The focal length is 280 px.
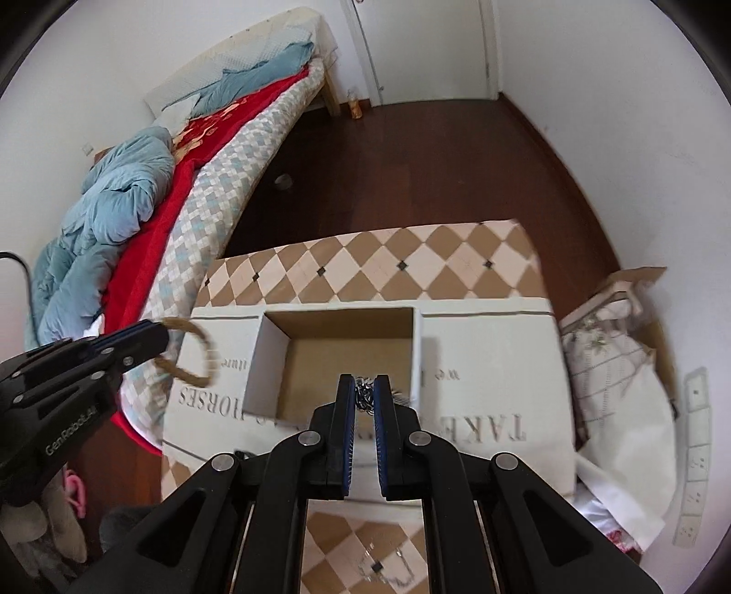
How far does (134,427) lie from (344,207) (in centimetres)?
107.2

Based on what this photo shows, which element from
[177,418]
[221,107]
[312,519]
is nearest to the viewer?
[312,519]

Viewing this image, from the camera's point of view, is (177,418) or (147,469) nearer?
(177,418)

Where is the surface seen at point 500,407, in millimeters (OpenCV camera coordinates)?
(148, 104, 266)

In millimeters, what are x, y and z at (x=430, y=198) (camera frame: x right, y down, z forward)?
(268, -449, 1052)

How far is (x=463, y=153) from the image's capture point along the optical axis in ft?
3.81

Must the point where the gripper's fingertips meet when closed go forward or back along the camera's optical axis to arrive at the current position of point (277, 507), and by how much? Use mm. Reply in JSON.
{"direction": "back", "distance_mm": 81}

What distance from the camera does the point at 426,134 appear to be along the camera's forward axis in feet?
4.31

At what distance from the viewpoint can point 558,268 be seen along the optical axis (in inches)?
31.10

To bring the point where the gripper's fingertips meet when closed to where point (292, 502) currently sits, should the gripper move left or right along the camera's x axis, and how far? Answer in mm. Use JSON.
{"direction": "left", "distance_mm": 17}

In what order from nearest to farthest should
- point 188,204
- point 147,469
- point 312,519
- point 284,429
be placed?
point 312,519 < point 284,429 < point 188,204 < point 147,469

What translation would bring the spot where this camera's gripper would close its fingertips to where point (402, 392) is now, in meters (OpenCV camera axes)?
(0.042, 0.054, 0.169)

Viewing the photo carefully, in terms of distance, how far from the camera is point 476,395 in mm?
279

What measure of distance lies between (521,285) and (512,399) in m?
0.15

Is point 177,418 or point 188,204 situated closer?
point 177,418

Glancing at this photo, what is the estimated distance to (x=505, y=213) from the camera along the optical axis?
0.94 meters

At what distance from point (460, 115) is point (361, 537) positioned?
1.94 meters

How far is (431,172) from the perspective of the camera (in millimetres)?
1133

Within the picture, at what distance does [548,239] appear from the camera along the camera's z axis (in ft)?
2.78

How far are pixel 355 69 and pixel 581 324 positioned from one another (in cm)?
195.9

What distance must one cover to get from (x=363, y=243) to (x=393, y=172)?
0.95 metres

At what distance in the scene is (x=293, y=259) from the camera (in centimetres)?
43.5

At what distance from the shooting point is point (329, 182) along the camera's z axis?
1253 mm

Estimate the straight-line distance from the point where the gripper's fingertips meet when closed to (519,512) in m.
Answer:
0.09

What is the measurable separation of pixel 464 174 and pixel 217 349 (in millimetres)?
1167

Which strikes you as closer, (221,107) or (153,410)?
(153,410)

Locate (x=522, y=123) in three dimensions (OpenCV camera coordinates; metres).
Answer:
(0.949, -1.116, 1.201)
